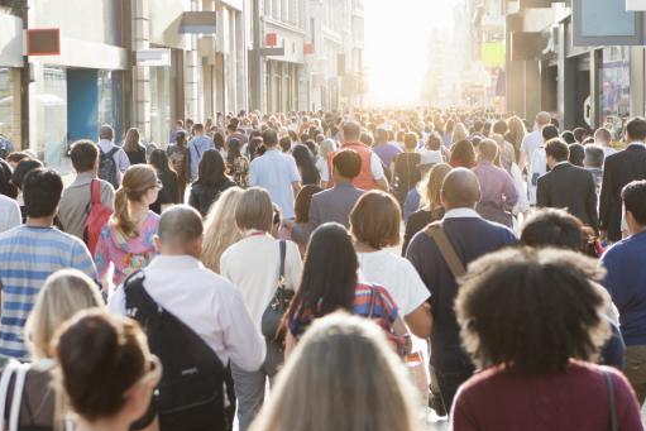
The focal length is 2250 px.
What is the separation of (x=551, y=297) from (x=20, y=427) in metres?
2.05

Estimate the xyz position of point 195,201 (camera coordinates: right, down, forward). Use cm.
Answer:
(-113, -12, 1989)

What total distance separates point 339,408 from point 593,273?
1.49m

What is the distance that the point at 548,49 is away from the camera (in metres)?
75.6

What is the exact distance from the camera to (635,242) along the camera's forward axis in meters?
11.5

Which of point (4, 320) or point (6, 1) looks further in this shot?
point (6, 1)

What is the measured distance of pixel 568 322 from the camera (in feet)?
20.7

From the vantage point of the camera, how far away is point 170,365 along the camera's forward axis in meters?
9.52

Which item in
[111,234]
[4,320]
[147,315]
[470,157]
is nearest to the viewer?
[147,315]

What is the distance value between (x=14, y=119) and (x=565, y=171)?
2194 centimetres

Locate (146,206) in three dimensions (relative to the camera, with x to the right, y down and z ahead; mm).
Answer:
(-1169, -58, 14840)

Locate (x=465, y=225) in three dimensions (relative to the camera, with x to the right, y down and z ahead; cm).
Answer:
(79, 6, 1236)

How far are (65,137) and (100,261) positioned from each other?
33.8m

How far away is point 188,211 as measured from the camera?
1018cm

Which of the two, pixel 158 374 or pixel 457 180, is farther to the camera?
pixel 457 180

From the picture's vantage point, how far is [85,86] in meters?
51.1

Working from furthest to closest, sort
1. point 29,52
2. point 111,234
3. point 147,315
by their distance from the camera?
1. point 29,52
2. point 111,234
3. point 147,315

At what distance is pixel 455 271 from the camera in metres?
11.9

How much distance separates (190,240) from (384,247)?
5.67 ft

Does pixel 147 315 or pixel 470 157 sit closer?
pixel 147 315

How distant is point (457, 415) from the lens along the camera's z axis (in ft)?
21.1

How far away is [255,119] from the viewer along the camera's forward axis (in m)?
56.1

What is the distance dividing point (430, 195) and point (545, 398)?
9.77 metres
